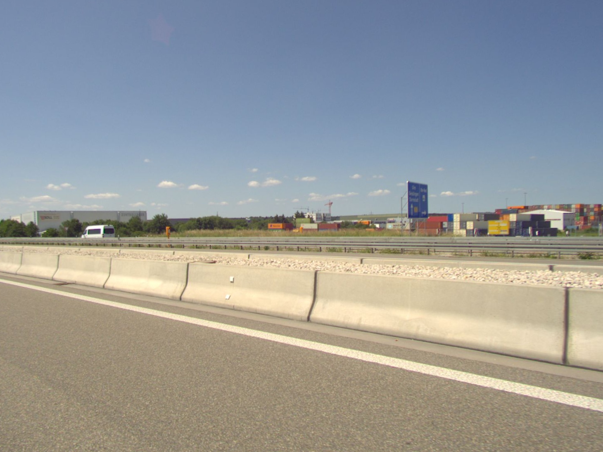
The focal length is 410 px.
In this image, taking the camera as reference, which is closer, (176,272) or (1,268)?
(176,272)

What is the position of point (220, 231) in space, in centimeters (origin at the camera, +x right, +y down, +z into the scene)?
(-1181, 83, 5942)

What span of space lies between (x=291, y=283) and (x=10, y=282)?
1075cm

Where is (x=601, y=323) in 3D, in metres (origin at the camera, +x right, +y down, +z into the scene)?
(3.25, 1.03, 4.76)

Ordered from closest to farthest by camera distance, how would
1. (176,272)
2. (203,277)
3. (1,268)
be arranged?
(203,277) → (176,272) → (1,268)

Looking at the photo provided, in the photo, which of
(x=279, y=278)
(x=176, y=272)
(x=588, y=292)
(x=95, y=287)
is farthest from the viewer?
(x=95, y=287)

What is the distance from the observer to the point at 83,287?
11.2 meters

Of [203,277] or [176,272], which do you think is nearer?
[203,277]

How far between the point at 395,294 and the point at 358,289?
23.5 inches

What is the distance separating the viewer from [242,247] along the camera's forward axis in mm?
38144

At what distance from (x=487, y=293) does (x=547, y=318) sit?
2.23 ft

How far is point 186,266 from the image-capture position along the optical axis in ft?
29.9

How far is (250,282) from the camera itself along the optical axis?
7909 millimetres

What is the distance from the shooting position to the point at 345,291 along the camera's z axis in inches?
261

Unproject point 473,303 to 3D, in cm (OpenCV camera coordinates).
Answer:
(222, 98, 555)

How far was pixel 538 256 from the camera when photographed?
21837mm

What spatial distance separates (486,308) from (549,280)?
1.19 m

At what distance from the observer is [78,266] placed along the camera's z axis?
12.3 metres

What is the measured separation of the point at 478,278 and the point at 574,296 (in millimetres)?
1500

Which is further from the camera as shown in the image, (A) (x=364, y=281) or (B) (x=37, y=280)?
(B) (x=37, y=280)

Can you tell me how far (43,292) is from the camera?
10211 mm

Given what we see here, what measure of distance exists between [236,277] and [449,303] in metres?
4.11

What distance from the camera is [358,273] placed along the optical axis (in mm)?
7496
